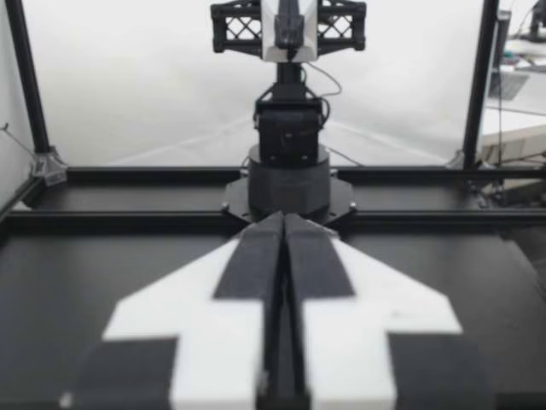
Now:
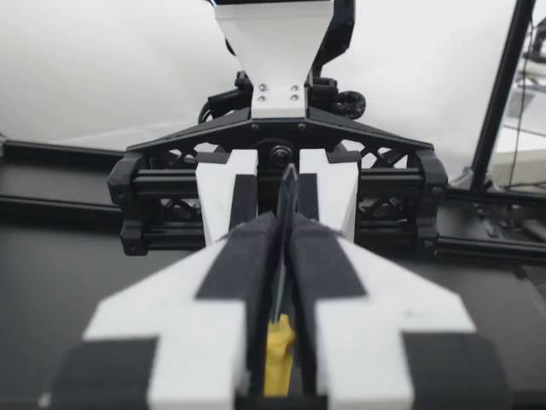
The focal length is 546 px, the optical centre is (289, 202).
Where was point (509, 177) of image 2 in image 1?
[498, 155]
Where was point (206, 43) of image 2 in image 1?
[224, 68]
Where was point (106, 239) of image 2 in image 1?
[161, 238]
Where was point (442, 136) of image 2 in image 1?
[435, 125]
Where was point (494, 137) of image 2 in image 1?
[478, 121]
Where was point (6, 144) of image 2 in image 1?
[68, 171]
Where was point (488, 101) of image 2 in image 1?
[471, 91]
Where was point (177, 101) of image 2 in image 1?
[205, 119]
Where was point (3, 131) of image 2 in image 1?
[64, 159]
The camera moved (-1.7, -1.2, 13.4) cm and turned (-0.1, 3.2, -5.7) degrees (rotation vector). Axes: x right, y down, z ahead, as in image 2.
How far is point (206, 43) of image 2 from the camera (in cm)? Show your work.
Match in image 1: (224, 68)
Lens distortion: small
With the camera's turn undone = (224, 68) rotated by (0.1, -3.2, 5.7) degrees = (207, 59)
Shift in y = 59 - 43 = 16 px
Pixels from centre = 59 - 202 = -143 px
Depth = (focal length · move down - pixels from centre · move ahead) / shift = (546 · (-1.2) - (-143) · 13.4) / 16 = (-655.2 - (-1916.2)) / 16 = 1261 / 16 = 78.8 cm
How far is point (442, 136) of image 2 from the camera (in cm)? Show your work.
Match in image 1: (435, 125)
Lens distortion: small
With the camera's turn undone = (435, 125) rotated by (0.1, -3.2, 5.7) degrees = (410, 138)
Shift in x = 410 - 442 = -32 px
Pixels from centre = 410 - 289 = 121 px
Depth = (focal length · move right - pixels from centre · move ahead) / shift = (546 · (-1.7) - 121 · 13.4) / (-32) = (-928.2 - 1621.4) / (-32) = -2549.6 / (-32) = 79.7 cm
